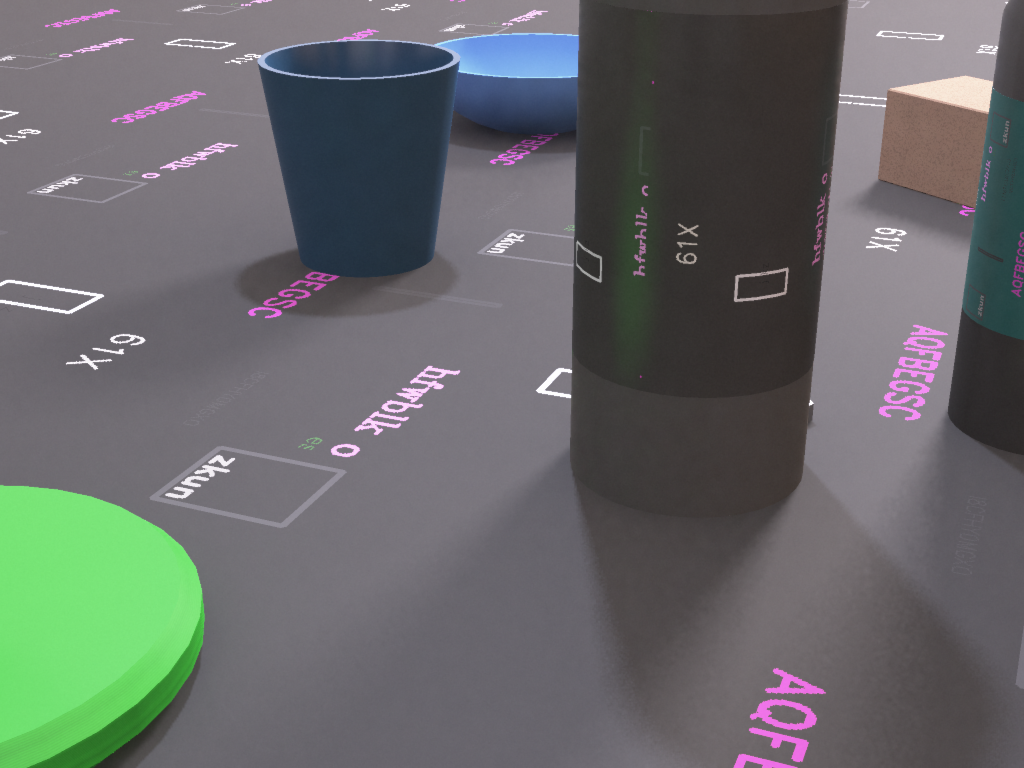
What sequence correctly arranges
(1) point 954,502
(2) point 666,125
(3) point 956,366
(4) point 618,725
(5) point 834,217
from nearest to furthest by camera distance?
(4) point 618,725
(2) point 666,125
(1) point 954,502
(3) point 956,366
(5) point 834,217

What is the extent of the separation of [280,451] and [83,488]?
64mm

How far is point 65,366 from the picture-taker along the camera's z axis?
1.776 feet

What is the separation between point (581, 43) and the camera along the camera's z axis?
1.343 feet

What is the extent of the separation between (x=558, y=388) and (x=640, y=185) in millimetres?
137

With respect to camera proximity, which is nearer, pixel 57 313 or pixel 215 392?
pixel 215 392

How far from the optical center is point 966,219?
28.15 inches

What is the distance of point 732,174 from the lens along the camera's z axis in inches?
15.46

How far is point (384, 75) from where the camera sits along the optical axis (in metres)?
0.666

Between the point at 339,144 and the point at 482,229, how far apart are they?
116mm

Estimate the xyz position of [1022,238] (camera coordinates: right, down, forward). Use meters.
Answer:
(0.161, -0.046, 0.452)

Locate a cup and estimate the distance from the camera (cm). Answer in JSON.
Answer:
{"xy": [362, 149], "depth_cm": 60.2}

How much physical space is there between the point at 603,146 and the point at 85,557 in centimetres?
18.1

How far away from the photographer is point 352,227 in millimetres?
621

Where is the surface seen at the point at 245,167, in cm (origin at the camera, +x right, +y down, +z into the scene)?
(-14.9, -12.1, 80.0)

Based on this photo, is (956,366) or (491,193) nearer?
(956,366)

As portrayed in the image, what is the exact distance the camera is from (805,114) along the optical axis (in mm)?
394

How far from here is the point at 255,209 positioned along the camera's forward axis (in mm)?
727
